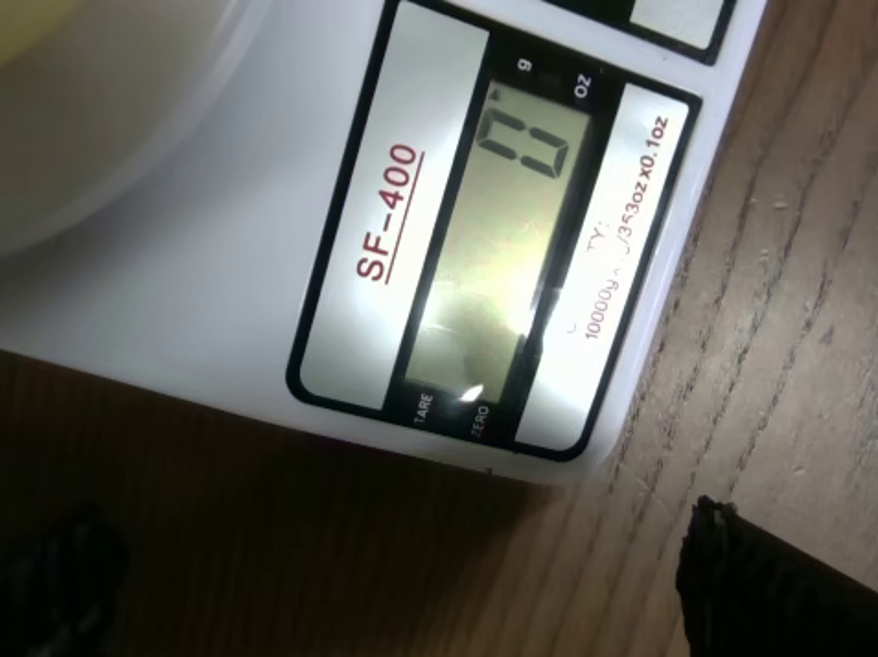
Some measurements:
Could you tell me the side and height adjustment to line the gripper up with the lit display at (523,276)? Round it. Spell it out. right two centimetres / up four centimetres
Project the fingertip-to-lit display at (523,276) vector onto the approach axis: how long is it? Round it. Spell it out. three centimetres
